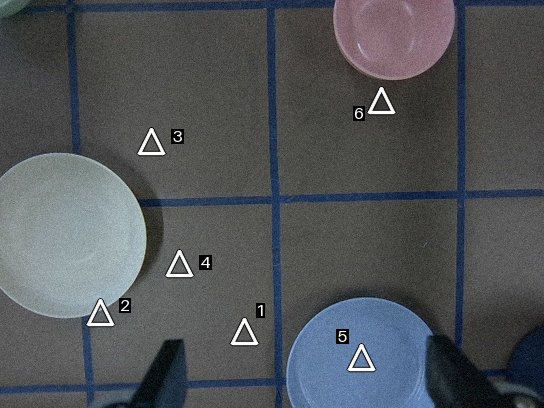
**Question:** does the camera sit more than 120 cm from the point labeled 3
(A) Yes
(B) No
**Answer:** B

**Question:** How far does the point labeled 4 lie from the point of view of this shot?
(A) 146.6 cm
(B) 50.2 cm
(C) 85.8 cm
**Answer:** B

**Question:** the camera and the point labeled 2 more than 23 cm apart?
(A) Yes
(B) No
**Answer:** A

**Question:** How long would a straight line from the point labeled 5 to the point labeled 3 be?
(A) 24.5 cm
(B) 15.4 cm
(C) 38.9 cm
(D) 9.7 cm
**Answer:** C

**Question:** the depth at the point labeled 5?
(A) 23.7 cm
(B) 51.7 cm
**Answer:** B

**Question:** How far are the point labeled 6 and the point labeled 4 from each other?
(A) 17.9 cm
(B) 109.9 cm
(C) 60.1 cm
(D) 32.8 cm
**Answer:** D

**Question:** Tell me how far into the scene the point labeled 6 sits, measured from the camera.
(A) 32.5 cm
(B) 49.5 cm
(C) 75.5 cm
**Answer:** B

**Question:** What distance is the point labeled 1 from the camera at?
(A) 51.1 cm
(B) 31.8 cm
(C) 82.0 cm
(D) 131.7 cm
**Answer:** A

